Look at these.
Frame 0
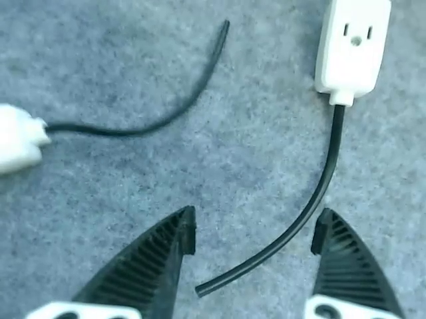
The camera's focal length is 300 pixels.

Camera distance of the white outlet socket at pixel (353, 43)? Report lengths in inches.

5.9

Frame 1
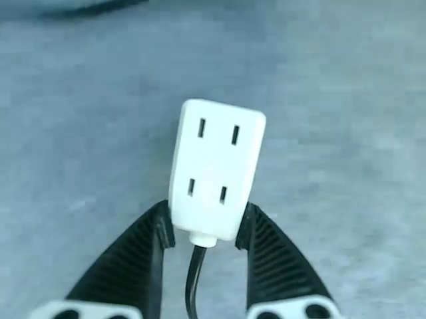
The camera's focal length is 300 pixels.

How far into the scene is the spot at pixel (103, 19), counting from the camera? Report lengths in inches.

4.6

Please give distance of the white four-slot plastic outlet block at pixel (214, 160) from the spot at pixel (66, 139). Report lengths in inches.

2.8

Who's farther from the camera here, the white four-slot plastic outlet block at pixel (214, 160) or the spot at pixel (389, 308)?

spot at pixel (389, 308)

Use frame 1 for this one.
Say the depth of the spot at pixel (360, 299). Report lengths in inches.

6.6

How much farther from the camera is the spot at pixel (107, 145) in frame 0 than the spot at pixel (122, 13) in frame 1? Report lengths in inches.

1.5

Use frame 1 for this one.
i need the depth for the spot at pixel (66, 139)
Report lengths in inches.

5.3

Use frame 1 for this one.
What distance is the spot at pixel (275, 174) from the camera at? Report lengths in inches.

5.5

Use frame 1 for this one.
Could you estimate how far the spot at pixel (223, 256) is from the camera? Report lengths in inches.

6.2

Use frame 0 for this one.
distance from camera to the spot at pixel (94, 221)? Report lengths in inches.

5.9

